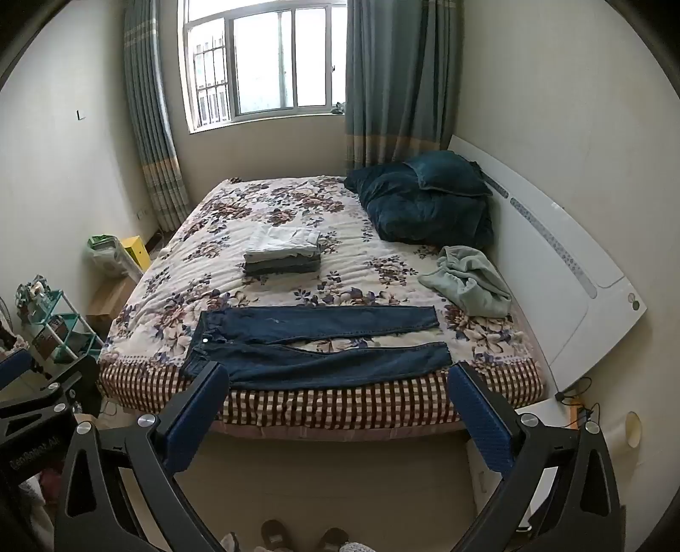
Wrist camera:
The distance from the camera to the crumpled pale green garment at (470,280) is 1102 mm.
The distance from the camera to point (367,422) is 745 mm.
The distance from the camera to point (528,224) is 1043 mm.
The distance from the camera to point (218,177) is 2301 mm.
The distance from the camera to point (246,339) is 926 mm.
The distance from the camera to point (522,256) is 1095 mm.
